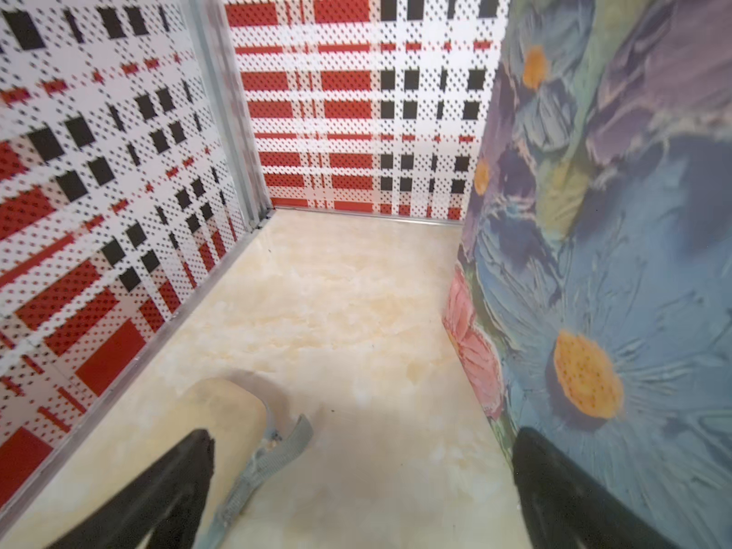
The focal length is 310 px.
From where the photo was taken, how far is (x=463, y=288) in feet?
0.861

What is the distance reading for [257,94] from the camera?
17.08 inches

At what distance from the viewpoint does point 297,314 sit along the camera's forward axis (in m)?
0.329

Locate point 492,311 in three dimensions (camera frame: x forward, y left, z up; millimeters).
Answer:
(217, -88, -24)

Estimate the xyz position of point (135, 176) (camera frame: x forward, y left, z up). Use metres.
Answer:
(0.327, 0.247, 0.098)

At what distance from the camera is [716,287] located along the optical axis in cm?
9.1

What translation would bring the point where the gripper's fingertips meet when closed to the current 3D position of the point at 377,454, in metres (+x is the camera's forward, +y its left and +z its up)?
(0.131, -0.010, -0.072)

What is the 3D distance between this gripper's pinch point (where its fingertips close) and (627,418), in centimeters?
11.4

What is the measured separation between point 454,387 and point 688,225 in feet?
0.651

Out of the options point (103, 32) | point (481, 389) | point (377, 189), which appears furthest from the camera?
point (377, 189)

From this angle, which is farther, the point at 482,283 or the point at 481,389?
the point at 481,389

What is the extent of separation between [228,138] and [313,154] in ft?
0.400

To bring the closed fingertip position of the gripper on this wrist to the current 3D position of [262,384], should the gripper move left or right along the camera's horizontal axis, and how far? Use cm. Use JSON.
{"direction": "left", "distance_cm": 8.8}

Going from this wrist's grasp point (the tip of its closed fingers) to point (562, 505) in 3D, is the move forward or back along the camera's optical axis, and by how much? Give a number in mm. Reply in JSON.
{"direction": "back", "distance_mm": 22}

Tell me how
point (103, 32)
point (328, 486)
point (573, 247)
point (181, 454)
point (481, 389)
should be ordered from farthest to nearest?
point (103, 32) → point (481, 389) → point (328, 486) → point (573, 247) → point (181, 454)

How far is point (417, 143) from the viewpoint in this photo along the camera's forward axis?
441 mm

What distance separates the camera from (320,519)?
0.199 meters

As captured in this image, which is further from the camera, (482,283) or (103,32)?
(103,32)

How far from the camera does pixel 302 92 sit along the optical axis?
422 mm

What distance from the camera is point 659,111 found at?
98 millimetres

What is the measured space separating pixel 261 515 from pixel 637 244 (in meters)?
0.244

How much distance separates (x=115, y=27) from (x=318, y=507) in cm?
42.8

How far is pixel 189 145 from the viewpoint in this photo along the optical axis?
0.393m

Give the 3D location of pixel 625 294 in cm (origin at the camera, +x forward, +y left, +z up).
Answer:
(11.9, -9.9, -0.7)

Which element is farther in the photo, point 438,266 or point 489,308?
point 438,266

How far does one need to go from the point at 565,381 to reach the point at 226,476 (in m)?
0.195

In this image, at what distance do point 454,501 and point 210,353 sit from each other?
0.776 ft
